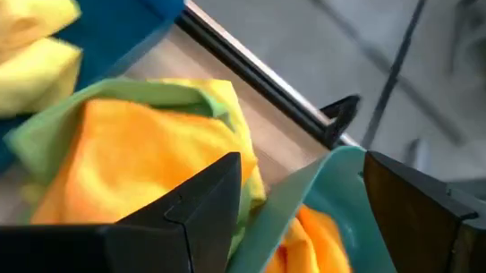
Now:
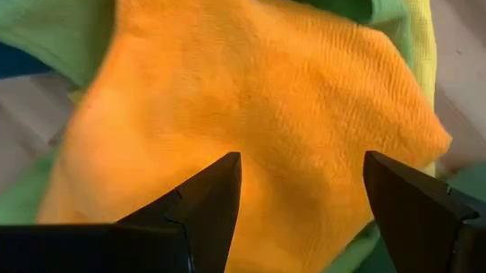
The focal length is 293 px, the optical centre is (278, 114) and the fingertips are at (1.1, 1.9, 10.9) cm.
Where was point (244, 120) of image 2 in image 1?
[162, 168]
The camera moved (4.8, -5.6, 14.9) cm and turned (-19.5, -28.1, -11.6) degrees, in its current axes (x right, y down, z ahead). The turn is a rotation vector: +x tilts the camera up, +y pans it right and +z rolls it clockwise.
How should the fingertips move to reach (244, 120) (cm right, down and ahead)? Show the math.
Match in image 1: (162, 168)
Lens distortion: small
With the camera's turn undone = (162, 168) rotated by (19.5, 28.1, 11.6) degrees = (314, 57)
Disparity in x = 314 - 244 = 70 px
Pixels from centre = 314 - 278 = 36 px
Depth = (focal length * move right - pixels from centre * move ahead) / disparity = (293 * 4.8 - 36 * 14.9) / 70 = (1406.4 - 536.4) / 70 = 870 / 70 = 12.4 cm
Right of the camera = (x - centre x) * depth / focal length = (244 - 278) * 12.4 / 293 = -1.4 cm
Down from the camera = (y - centre y) * depth / focal length = (120 - 114) * 12.4 / 293 = 0.3 cm
Offset = (right, down, depth) - fingertips = (-1.4, 0.3, 12.4) - (1.1, 1.9, 10.9) = (-2.5, -1.6, 1.5) cm
If I closed now, would that point be between the fingertips? no
